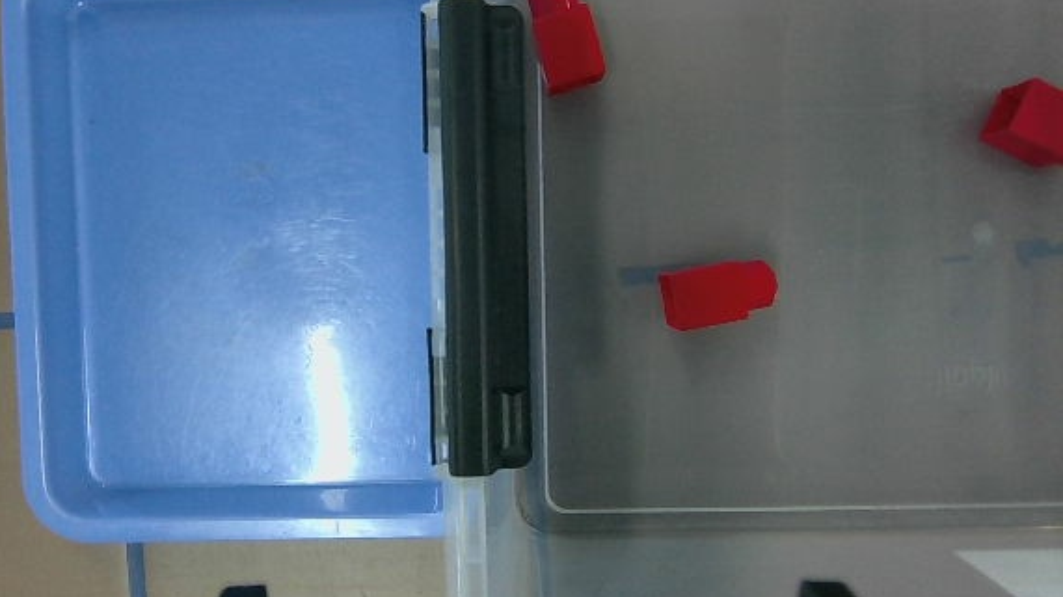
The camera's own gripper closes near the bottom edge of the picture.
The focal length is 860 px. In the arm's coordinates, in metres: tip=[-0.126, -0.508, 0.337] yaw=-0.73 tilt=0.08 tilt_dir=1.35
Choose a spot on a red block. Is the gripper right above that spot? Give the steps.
Red block: at (710, 296)
Spot straight below the gripper: (522, 416)
Gap right in the image ≈ 0.103 m
Gap up in the image ≈ 0.037 m
Image right, in the arm's axes = (cos(yaw), sin(yaw)) = (cos(-0.73), sin(-0.73)) = (0.745, -0.667)
Image up, in the arm's axes = (-sin(yaw), cos(yaw)) = (0.667, 0.745)
Move = gap right × image right + gap up × image up = 0.103 × (0.745, -0.667) + 0.037 × (0.667, 0.745) = (0.101, -0.041) m
Target = tip + move = (-0.126, -0.508) + (0.101, -0.041) = (-0.025, -0.549) m
Distance to move = √(0.101² + (-0.041)²) = 0.109 m
Lined up (within 0.02 m)? 0.109 ≥ 0.02, so no
